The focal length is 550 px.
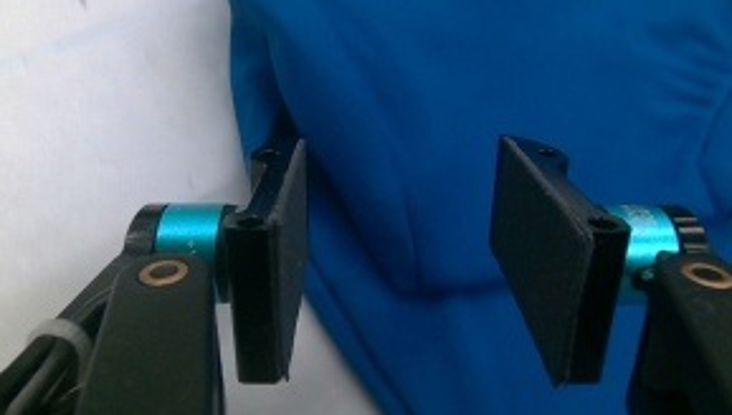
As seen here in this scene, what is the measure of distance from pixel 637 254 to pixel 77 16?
0.138 meters

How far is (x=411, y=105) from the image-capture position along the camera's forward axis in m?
0.129

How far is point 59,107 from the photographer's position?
0.125 m

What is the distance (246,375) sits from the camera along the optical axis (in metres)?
0.079

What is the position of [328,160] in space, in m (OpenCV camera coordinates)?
(-0.008, -0.010, 0.114)

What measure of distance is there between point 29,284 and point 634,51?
0.574 ft

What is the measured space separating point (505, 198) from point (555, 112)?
64 mm

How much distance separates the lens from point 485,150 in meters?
0.139

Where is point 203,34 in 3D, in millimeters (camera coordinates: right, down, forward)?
(-43, -46, 143)

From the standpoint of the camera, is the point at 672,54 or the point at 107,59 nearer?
the point at 107,59

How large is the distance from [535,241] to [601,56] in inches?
4.03

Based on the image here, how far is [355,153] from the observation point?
11.4cm

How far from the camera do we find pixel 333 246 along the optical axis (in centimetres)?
12.8

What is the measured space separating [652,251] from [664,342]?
14mm

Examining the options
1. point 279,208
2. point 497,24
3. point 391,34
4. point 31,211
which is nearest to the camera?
point 279,208

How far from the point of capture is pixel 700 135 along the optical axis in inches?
6.34

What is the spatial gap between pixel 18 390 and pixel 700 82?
0.621 feet

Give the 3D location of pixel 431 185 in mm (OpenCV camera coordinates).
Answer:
(15, -5, 126)

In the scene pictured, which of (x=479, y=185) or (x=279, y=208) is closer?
(x=279, y=208)

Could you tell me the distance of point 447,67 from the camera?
0.466 feet

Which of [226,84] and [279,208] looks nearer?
[279,208]

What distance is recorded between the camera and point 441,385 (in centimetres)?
11.7

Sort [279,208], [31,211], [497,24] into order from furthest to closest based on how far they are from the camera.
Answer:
1. [497,24]
2. [31,211]
3. [279,208]
